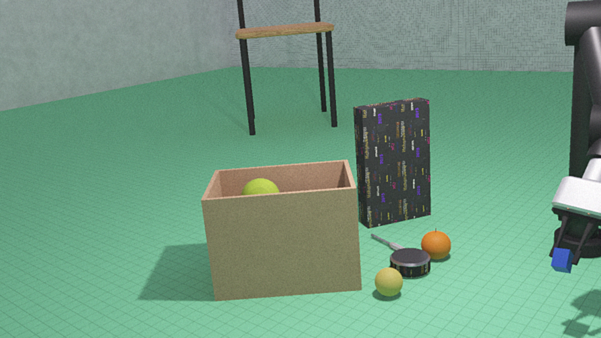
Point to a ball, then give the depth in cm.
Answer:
(388, 282), 107.6 cm

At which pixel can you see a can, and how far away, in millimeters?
(410, 262), 1158 millimeters

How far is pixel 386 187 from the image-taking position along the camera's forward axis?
55.74 inches

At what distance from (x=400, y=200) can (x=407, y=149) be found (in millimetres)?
133

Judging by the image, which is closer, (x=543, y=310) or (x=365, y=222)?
(x=543, y=310)

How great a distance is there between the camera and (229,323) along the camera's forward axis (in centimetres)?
105.7

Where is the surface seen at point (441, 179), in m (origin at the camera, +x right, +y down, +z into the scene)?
(0.441, 0.033, 1.753)

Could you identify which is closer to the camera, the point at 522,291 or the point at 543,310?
the point at 543,310

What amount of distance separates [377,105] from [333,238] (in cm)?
42.0

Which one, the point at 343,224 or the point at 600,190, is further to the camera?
the point at 343,224

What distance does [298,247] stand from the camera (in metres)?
1.107

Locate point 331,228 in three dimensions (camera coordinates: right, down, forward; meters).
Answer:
(0.061, 0.116, 1.095)

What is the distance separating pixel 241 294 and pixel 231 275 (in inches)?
1.90

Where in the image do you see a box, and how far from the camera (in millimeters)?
[393,161], 1404 millimeters

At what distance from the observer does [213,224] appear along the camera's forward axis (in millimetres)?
1092

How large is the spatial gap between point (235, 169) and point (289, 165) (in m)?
0.122

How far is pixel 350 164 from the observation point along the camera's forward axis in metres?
1.987

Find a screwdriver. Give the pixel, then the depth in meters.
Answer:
(391, 244), 1.301 meters

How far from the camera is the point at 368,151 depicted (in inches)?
54.07

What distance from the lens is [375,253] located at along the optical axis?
1.289 meters

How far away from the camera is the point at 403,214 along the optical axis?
57.24 inches
